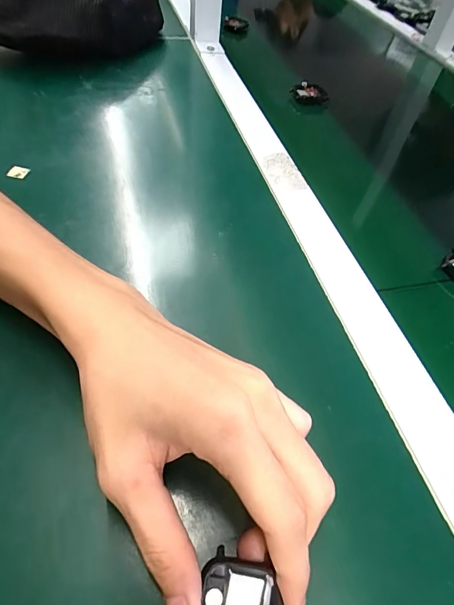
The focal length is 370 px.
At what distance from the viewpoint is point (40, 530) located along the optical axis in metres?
0.181

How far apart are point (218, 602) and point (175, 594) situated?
2.0 centimetres

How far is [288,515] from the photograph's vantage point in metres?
0.146

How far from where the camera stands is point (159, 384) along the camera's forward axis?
16.3 centimetres

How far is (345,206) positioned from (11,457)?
0.927 meters

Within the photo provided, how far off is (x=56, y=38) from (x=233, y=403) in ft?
1.767

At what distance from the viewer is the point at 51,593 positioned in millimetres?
166

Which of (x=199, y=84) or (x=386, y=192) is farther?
(x=386, y=192)

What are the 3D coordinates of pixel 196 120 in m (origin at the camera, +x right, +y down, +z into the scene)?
(-0.050, -0.302, 0.618)

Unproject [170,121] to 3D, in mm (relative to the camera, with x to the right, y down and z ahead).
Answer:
(-88, -285, 586)

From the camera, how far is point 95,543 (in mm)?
178

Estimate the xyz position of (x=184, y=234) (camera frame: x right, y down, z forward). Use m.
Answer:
(-0.104, -0.169, 0.926)

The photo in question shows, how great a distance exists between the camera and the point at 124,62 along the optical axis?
52.6cm

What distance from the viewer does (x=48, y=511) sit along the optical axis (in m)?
0.186

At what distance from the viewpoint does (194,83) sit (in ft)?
1.761

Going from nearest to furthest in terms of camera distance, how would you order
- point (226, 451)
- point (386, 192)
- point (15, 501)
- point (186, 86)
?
point (226, 451) < point (15, 501) < point (186, 86) < point (386, 192)

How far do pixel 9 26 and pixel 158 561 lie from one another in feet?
1.892

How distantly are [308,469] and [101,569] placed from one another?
0.349 ft

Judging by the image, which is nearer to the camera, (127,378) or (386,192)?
(127,378)

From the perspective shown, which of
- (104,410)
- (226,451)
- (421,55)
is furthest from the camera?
(421,55)

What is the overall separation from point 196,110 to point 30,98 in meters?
0.247

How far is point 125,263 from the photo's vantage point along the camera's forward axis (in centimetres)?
28.4

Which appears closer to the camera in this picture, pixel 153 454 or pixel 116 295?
pixel 153 454
